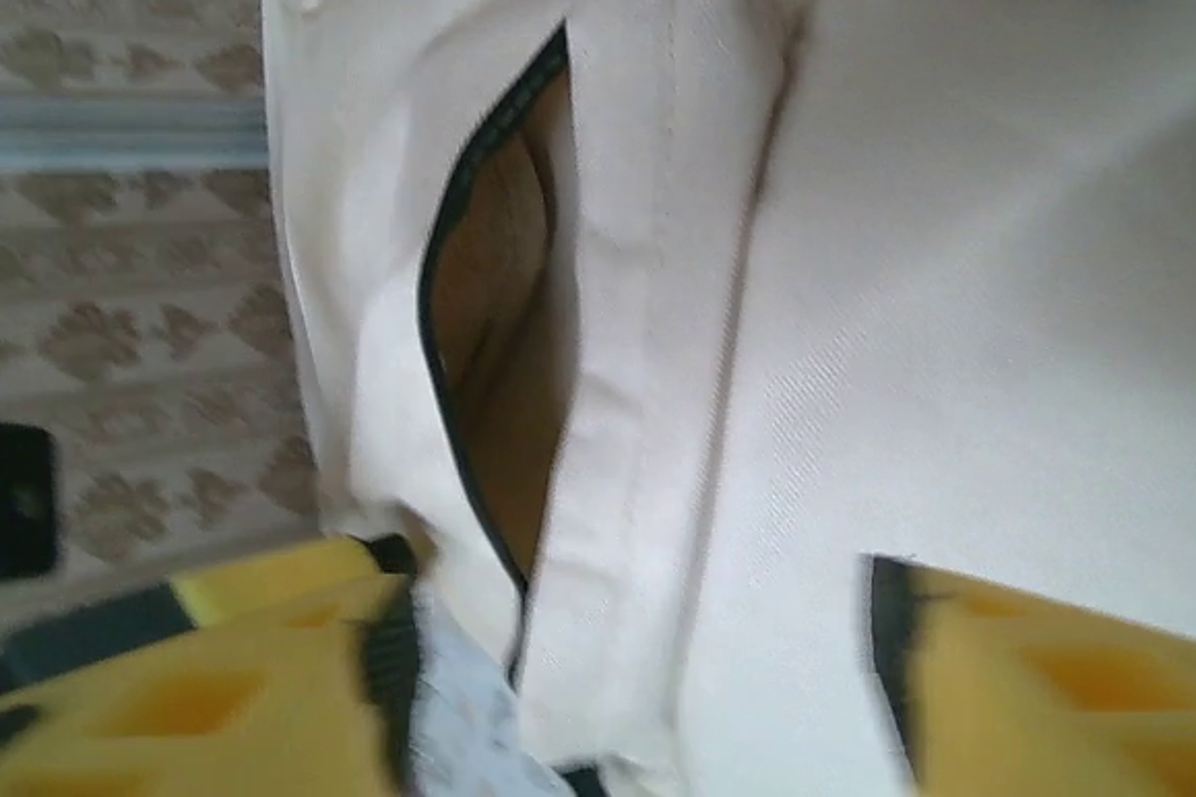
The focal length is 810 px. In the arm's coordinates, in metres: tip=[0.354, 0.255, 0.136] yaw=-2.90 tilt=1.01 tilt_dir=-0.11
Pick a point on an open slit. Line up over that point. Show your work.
Open slit: pixel (488, 364)
Where the gripper would land: (1021, 471)
Error right in the picture ≈ -0.138 m
Error up in the picture ≈ -0.001 m
Picture right, in the arm's axes = (cos(yaw), sin(yaw)) = (cos(-2.90), sin(-2.90)) = (-0.971, -0.239)
Picture up, in the arm's axes = (-sin(yaw), cos(yaw)) = (0.239, -0.971)
Move = error right * picture right + error up * picture up = -0.138 * (-0.971, -0.239) + (-0.001) * (0.239, -0.971) = (0.134, 0.034) m
Target = tip + move = (0.354, 0.255) + (0.134, 0.034) = (0.488, 0.289) m
Distance to move = sqrt(0.134^2 + 0.034^2) = 0.138 m
Already lined up (within 0.02 m)? 0.138 >= 0.02, so no
